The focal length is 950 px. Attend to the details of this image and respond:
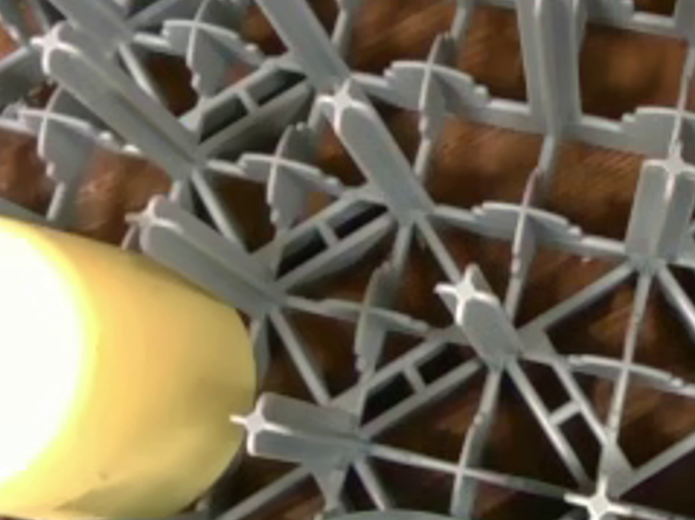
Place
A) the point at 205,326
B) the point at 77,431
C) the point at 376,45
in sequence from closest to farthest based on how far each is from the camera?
the point at 77,431 → the point at 205,326 → the point at 376,45

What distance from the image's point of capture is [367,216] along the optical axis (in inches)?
11.82

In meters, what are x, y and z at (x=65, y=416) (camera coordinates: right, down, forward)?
(-0.054, 0.031, 0.198)

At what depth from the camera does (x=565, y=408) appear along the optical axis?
0.862ft

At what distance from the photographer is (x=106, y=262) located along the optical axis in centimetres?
21.7

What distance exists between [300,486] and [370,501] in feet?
0.069

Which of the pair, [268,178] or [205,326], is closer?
[205,326]

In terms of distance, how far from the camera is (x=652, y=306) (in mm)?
271

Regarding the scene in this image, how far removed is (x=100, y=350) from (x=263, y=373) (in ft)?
0.296

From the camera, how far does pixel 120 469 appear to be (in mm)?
221

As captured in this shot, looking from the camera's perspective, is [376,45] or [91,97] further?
[376,45]

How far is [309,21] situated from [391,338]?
9.5cm

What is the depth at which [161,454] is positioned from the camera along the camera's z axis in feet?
0.760

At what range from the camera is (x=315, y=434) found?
228 mm

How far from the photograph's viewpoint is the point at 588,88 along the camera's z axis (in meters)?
0.299

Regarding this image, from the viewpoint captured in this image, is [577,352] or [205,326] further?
[577,352]

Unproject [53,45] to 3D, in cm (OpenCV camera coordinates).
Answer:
(-6.7, -5.0, 24.0)

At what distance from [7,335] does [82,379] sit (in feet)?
0.054

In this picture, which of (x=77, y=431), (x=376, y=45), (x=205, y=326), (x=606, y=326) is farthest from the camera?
(x=376, y=45)

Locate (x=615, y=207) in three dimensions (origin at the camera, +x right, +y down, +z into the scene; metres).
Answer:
(0.084, -0.016, 0.286)

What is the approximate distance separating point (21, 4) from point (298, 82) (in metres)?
0.100

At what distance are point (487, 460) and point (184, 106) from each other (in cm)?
15.3

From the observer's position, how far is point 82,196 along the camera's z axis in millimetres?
330
